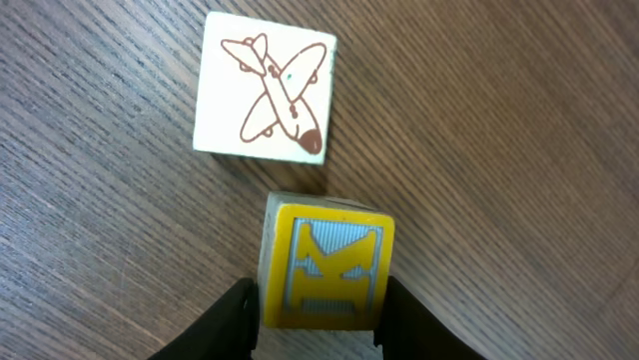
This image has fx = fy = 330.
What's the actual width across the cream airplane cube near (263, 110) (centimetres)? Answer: 2.9 cm
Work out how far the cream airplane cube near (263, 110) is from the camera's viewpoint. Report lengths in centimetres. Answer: 7.2 cm
